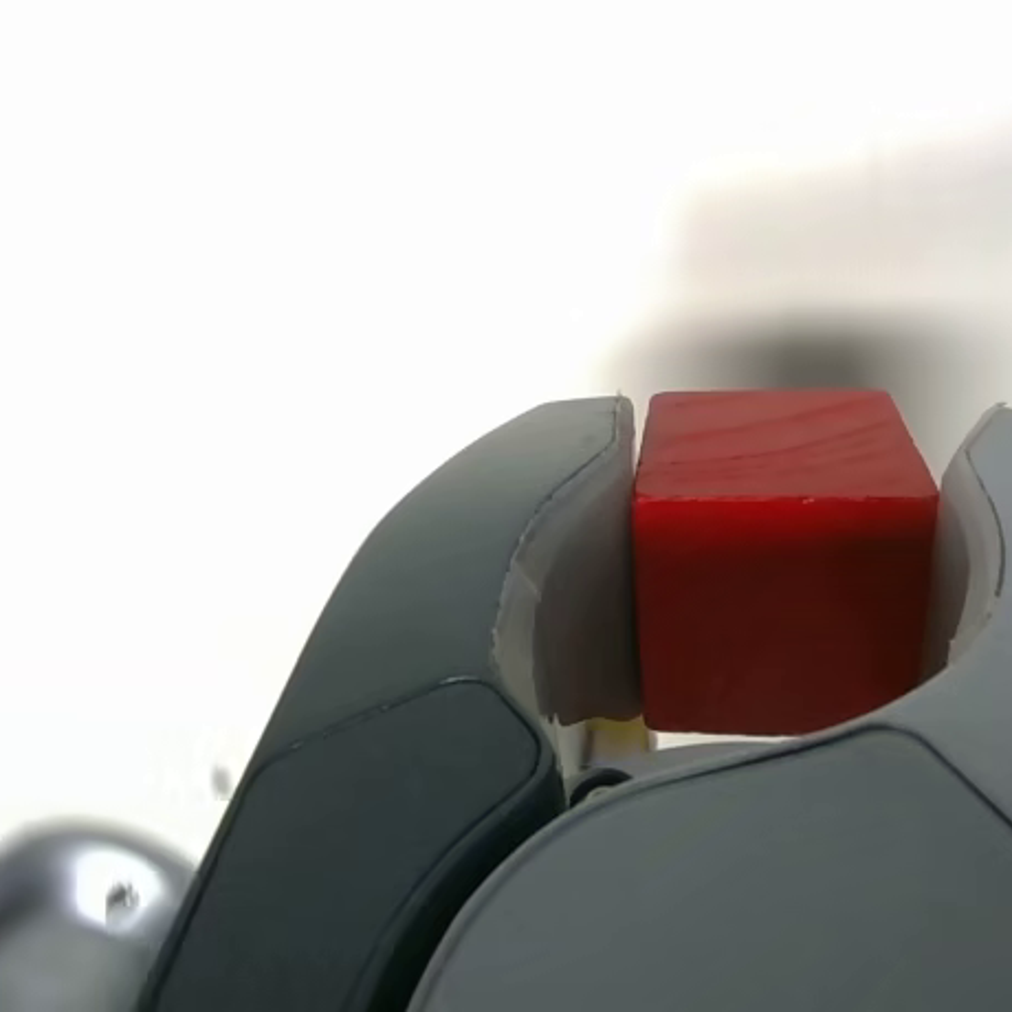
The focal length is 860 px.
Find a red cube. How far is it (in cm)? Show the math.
Pixel: (784, 511)
Endpoints: (634, 562), (929, 562)
Apparent size = 929 − 634 = 295 px
Physical size ≈ 3.7 cm
Depth = focal length × physical size / apparent size = 860 × 3.7 / 295 = 10.8 cm
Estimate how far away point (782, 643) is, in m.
0.11
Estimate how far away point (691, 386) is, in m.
0.25
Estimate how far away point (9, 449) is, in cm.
27.6
